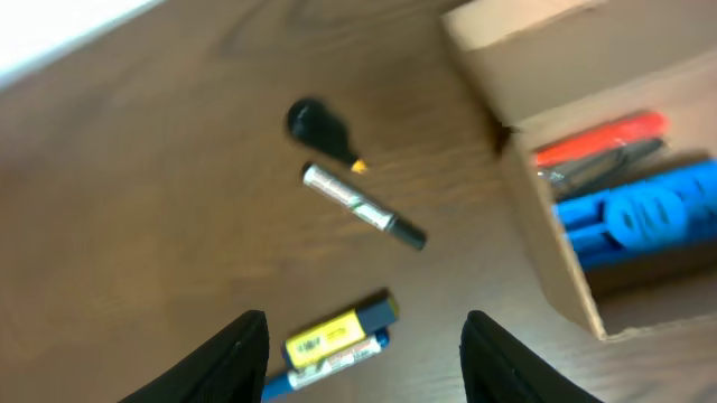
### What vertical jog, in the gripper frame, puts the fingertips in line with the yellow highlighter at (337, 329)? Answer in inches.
6.9 inches down

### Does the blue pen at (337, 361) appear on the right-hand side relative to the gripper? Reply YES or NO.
NO

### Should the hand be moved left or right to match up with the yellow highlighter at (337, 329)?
left

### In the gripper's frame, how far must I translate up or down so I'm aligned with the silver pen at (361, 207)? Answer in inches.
3.2 inches down

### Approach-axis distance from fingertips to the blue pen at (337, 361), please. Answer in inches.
6.3 inches

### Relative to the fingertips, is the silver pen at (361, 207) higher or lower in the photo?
higher

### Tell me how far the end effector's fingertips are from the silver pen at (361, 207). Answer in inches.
9.7 inches

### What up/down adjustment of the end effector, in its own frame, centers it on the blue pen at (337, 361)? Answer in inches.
7.9 inches down

